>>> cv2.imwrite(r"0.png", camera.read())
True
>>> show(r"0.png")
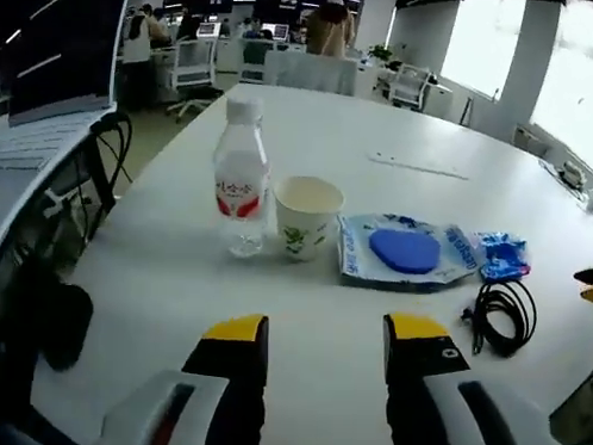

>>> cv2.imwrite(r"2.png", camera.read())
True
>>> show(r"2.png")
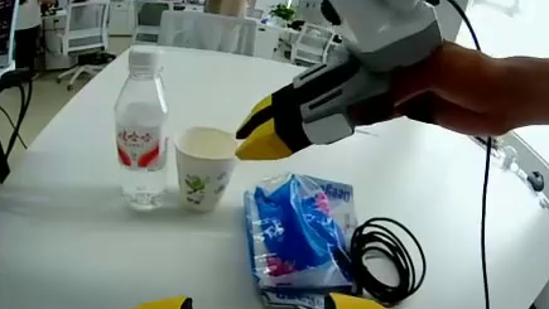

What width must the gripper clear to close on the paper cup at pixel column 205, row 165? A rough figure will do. 2 inches
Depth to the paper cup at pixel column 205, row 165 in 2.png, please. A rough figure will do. 10 inches
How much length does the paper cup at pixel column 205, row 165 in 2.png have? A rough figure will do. 4 inches
